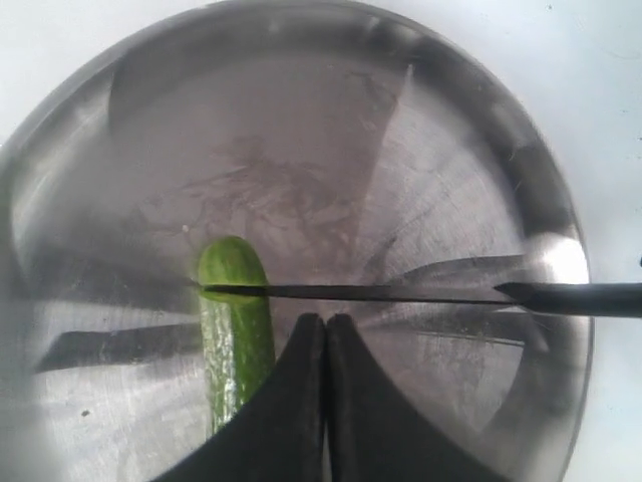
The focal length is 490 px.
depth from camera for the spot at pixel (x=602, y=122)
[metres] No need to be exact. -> About 0.28 metres from the camera.
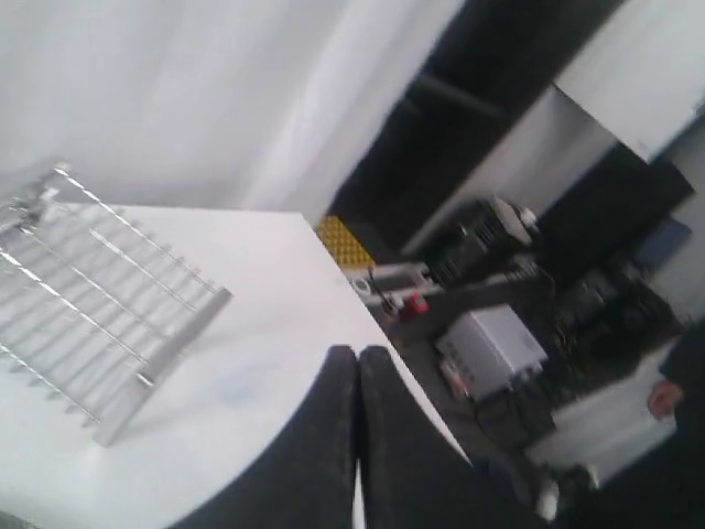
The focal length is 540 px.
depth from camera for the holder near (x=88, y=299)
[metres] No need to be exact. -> About 0.59 metres from the camera.
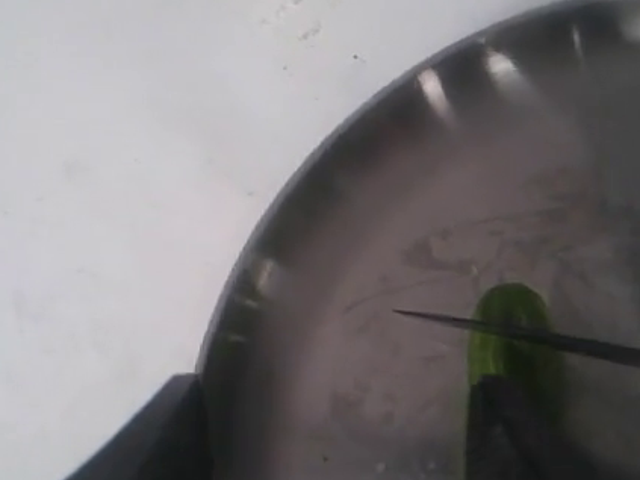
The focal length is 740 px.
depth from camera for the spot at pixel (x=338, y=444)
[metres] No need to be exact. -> About 0.21 metres from the camera.
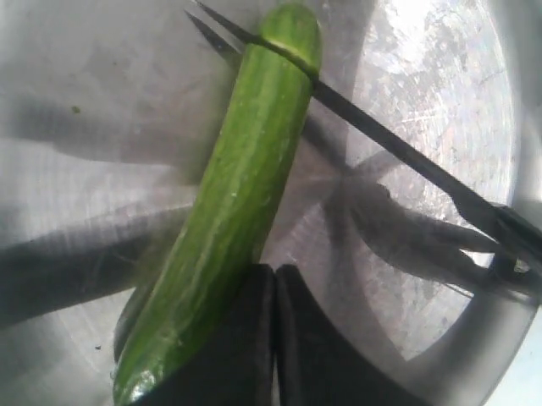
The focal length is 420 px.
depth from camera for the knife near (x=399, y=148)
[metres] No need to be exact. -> About 0.16 metres from the camera.
